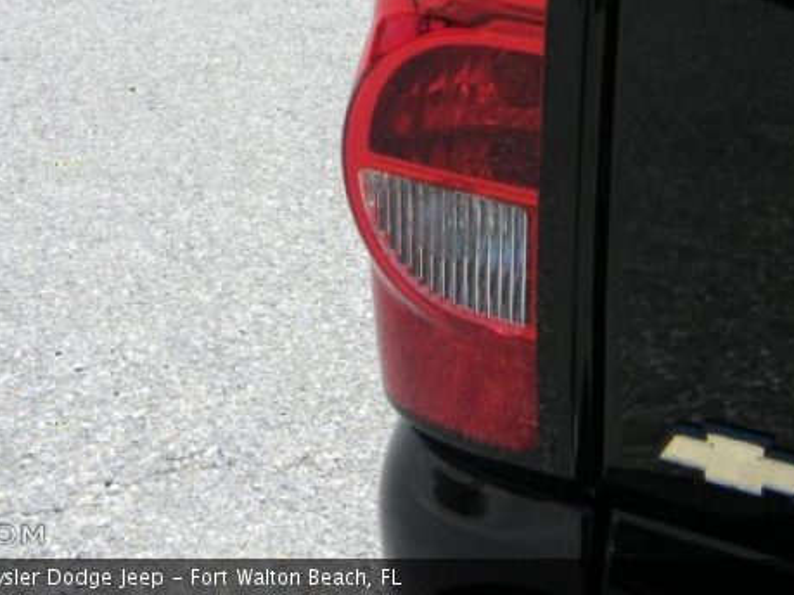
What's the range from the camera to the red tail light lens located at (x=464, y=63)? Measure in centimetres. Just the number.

165.8

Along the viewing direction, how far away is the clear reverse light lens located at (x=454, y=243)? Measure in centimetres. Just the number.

169.7

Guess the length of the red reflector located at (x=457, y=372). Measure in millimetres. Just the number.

142

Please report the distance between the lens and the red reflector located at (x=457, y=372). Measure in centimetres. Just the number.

172.4

